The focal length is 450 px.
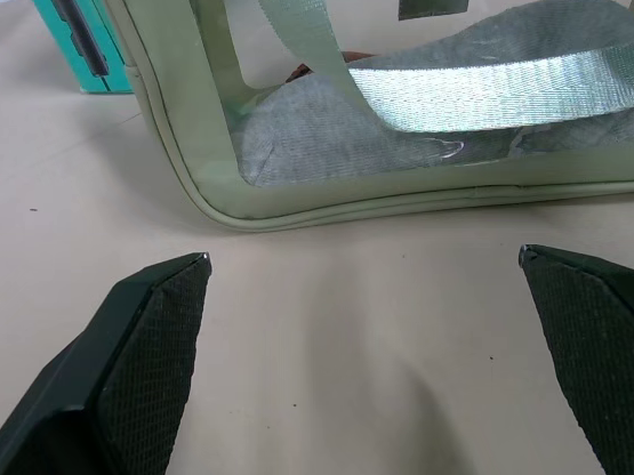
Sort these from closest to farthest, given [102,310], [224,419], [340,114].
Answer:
[102,310] < [224,419] < [340,114]

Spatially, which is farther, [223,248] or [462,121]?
[223,248]

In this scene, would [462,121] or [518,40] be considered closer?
[462,121]

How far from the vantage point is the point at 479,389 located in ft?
0.431

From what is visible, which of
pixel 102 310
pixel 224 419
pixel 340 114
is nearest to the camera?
pixel 102 310

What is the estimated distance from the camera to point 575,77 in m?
0.153

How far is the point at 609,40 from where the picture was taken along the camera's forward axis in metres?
0.189

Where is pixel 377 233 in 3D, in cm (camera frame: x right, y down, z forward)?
(2.5, -0.2, 18.2)

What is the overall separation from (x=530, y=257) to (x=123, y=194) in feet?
0.641

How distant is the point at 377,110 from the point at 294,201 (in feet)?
0.170

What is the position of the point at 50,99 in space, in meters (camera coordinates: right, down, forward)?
(-0.189, -0.098, 0.321)

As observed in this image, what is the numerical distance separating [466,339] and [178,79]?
132 millimetres

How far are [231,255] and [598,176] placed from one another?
15.1cm

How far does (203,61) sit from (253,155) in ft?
0.136

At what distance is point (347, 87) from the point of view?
14.3 centimetres

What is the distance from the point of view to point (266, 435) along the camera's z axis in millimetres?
131

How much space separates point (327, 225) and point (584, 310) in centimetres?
12.2

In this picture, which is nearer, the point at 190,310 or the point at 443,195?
the point at 190,310

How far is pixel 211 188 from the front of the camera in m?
0.184

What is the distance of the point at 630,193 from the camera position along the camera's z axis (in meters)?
0.179

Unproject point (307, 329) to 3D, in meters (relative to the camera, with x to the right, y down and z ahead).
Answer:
(-0.003, 0.032, 0.155)

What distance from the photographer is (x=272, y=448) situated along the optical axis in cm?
12.8

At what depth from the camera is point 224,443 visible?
13.1cm
